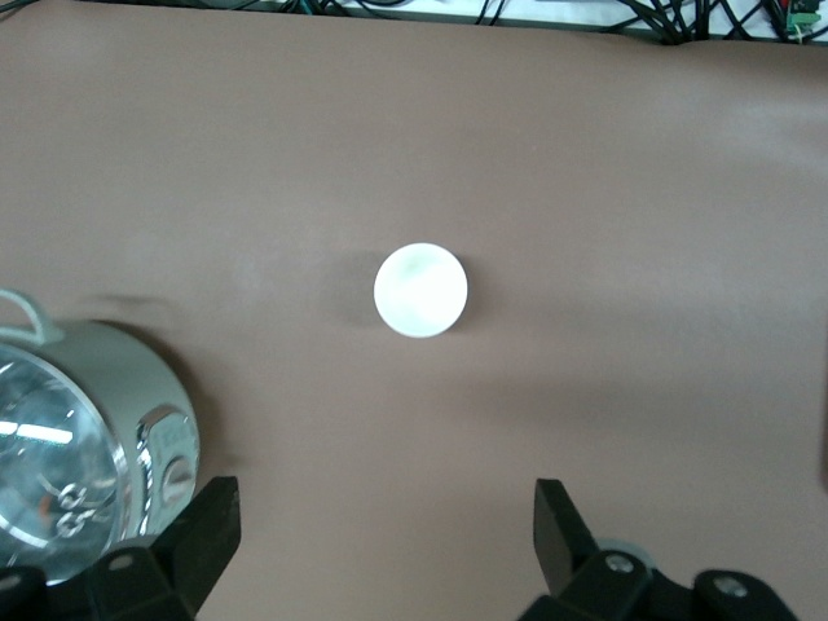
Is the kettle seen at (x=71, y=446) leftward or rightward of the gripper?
left
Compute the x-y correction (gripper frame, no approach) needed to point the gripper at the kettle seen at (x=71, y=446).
left by 0.305 meters / down by 0.082 meters
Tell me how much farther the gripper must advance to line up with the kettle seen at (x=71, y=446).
0.281 meters
